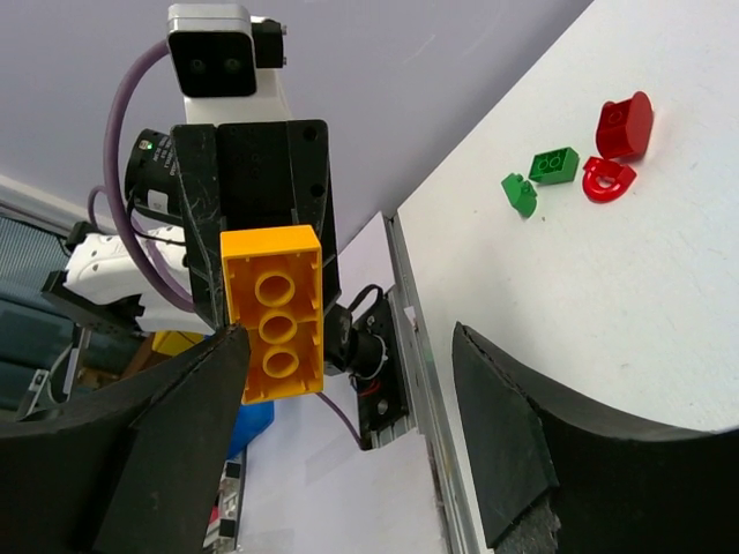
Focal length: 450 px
Which half, top or bottom, does the red lego at [625, 126] occupy after the frame is given a three-quarter turn clockwise?
(A) top (B) bottom
Answer: A
In the camera's view, would moving the gripper a little to the right bring it sideways nearer to the red lego at [625, 126]?
(A) yes (B) no
Answer: A
